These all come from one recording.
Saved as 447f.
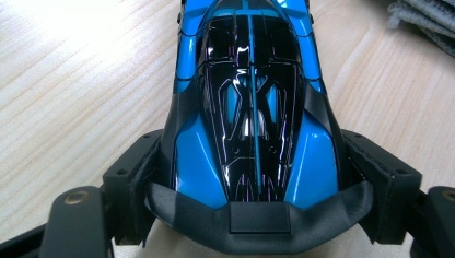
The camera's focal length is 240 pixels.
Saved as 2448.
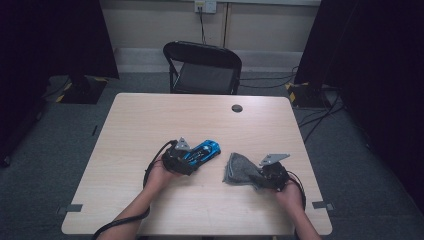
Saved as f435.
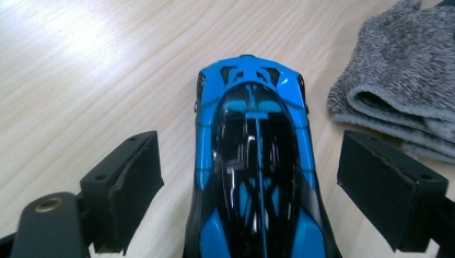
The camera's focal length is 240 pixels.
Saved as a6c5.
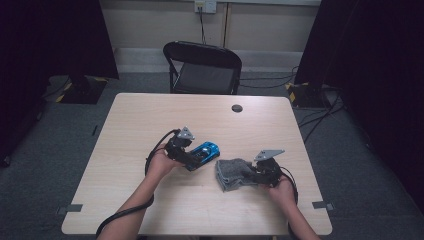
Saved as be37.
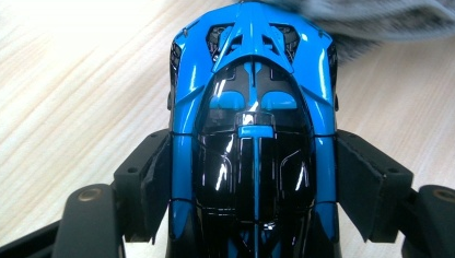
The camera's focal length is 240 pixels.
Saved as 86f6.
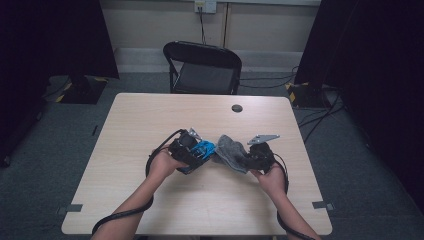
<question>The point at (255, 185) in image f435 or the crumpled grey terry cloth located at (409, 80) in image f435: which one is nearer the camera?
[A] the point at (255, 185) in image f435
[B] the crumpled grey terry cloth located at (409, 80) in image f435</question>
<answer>A</answer>
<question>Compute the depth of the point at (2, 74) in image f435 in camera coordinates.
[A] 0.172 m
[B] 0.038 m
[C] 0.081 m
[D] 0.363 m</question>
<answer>A</answer>
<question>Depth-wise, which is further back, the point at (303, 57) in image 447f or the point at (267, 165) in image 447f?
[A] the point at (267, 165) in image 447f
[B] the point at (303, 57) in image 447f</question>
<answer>B</answer>
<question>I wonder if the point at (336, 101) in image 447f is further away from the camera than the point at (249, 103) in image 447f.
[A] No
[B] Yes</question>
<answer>B</answer>
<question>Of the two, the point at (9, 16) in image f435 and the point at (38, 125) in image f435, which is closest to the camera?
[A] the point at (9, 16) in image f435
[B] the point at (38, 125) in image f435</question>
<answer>B</answer>
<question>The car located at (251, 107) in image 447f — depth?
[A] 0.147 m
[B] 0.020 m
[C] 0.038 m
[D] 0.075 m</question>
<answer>D</answer>
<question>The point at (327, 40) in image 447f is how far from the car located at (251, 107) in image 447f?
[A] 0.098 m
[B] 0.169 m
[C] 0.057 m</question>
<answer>A</answer>
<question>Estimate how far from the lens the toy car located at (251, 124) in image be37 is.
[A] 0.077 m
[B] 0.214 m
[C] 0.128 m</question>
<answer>A</answer>
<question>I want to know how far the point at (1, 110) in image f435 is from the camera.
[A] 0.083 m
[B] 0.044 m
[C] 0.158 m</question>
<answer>C</answer>
